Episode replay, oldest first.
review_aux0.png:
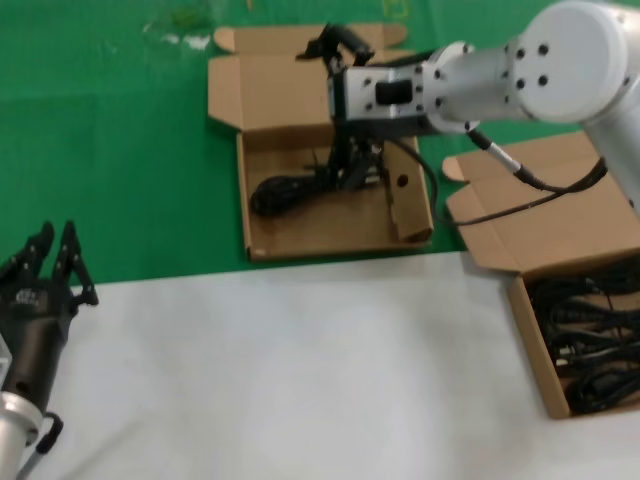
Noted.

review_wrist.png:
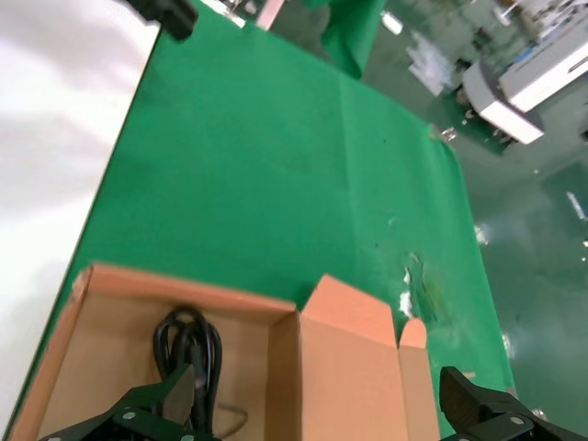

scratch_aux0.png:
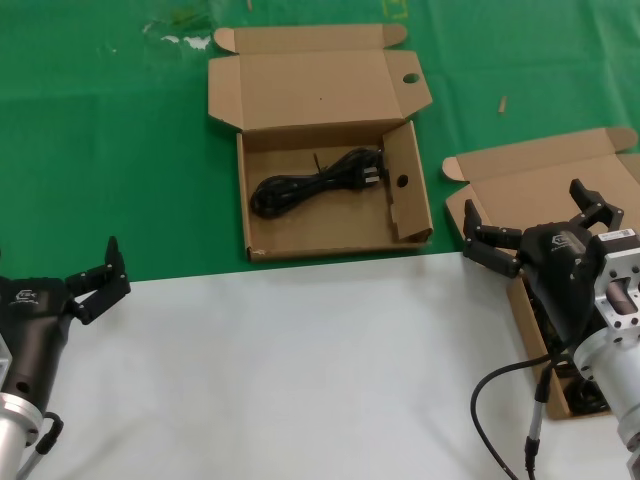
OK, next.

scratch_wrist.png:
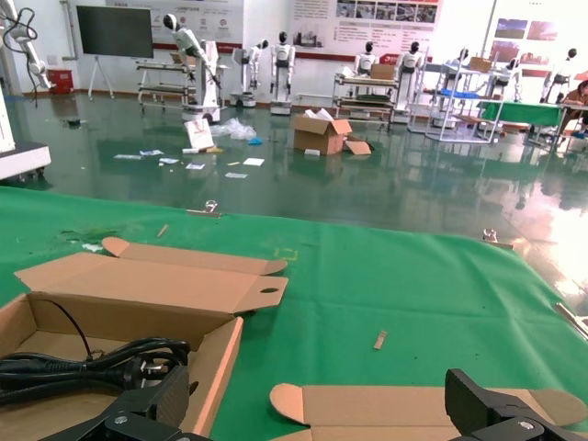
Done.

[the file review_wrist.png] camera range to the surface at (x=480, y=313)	56.1 cm
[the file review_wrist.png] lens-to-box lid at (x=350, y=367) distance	36.0 cm
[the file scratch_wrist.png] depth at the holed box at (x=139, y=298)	40.7 cm
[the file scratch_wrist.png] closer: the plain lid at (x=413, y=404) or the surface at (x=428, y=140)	the plain lid at (x=413, y=404)
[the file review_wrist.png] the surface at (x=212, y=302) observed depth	31.6 cm
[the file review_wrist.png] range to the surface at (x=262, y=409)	32.9 cm
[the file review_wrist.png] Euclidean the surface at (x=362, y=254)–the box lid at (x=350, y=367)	16.4 cm
